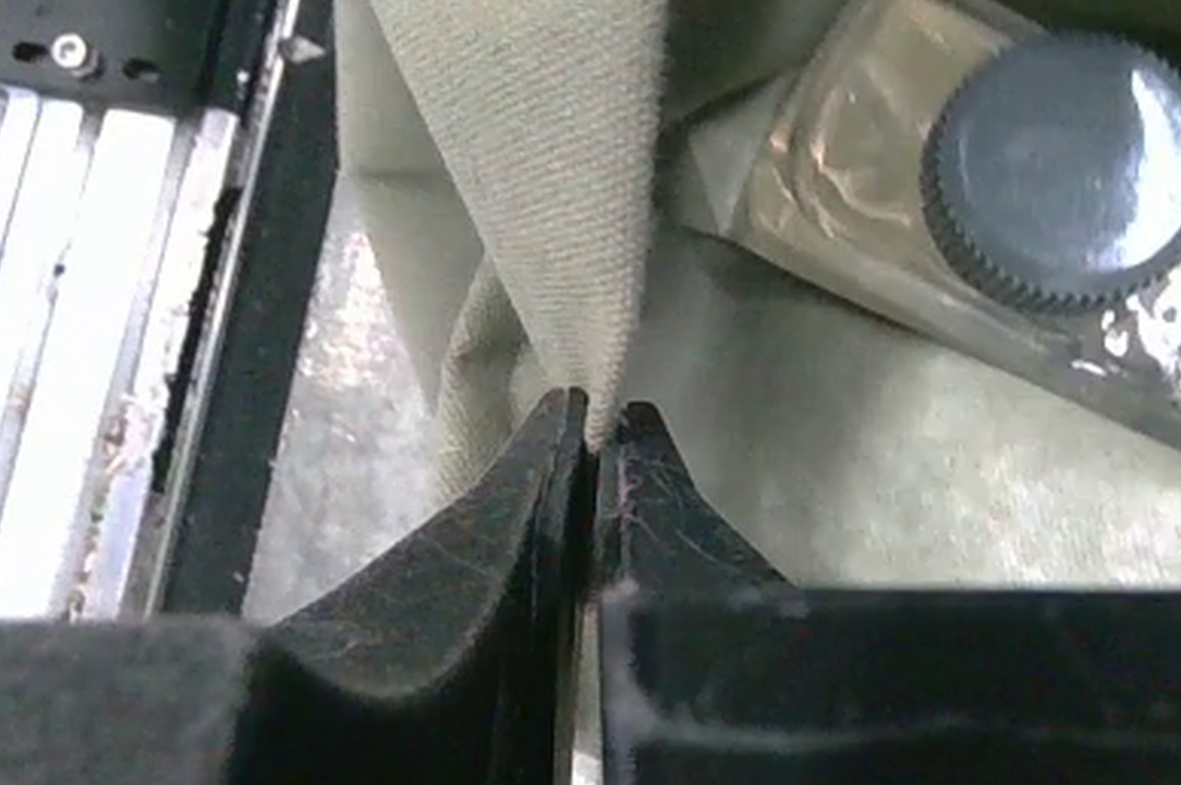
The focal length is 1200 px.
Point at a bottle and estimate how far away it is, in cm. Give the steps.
Pixel: (1009, 187)
Opposite edges: (938, 340), (1078, 33)
Size in pixels = √((1078 − 938)² + (340 − 33)²) = 337 px
Actual size ≈ 4.5 cm
Depth = focal length × actual size ÷ size in pixels = 1200 × 4.5 ÷ 337 = 16.0 cm
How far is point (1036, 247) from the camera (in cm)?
14.7
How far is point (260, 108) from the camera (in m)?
0.355
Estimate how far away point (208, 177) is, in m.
0.348
